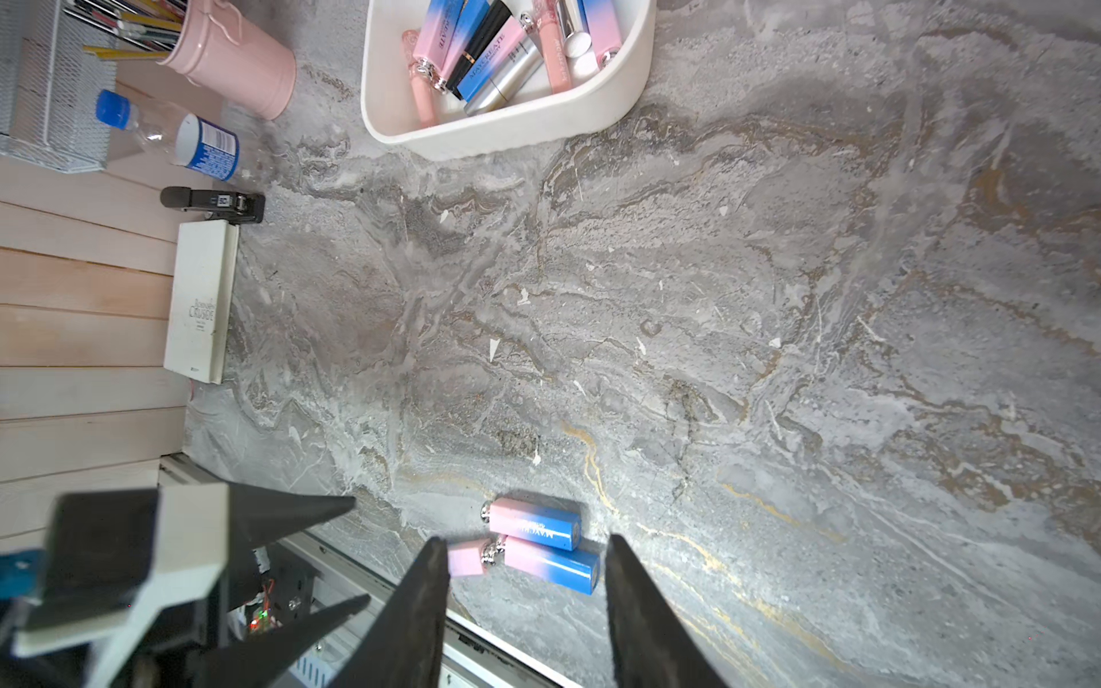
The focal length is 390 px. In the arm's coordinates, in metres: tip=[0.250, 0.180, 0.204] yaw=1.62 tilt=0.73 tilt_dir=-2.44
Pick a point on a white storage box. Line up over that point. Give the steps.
White storage box: at (541, 118)
Spot straight below the gripper: (665, 442)
Gap right in the picture: about -0.069 m
Gap up in the picture: about 0.209 m
Picture right, in the arm's axes = (cos(yaw), sin(yaw)) = (cos(1.62), sin(1.62)) = (-0.049, 0.999)
Picture up, in the arm's axes = (-sin(yaw), cos(yaw)) = (-0.999, -0.049)
Move = gap right * picture right + gap up * picture up = -0.069 * (-0.049, 0.999) + 0.209 * (-0.999, -0.049) = (-0.205, -0.079) m
Goal = tip + move = (0.250, 0.180) + (-0.205, -0.079) = (0.045, 0.101) m
Distance to move = sqrt((-0.205)^2 + (-0.079)^2) = 0.220 m
Already lined up (within 0.02 m)? 0.220 >= 0.02, so no
